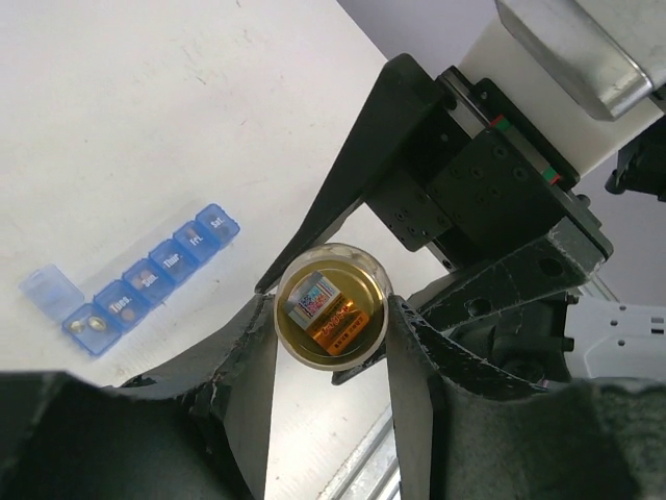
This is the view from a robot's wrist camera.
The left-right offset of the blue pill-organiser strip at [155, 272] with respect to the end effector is 0.159 m to the left.
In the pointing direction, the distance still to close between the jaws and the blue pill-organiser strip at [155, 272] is 0.133 m.
